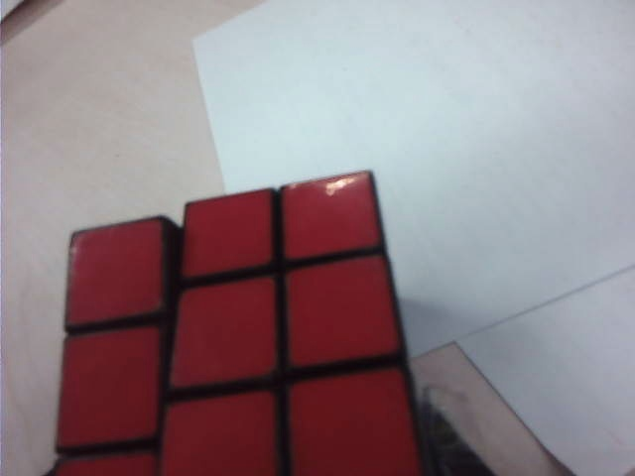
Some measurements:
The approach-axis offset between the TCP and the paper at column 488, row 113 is 9.6 centimeters.
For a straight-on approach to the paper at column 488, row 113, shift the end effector 6.5 centimeters to the right and 3.6 centimeters up.
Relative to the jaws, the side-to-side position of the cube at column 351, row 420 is 1.3 centimeters to the right.
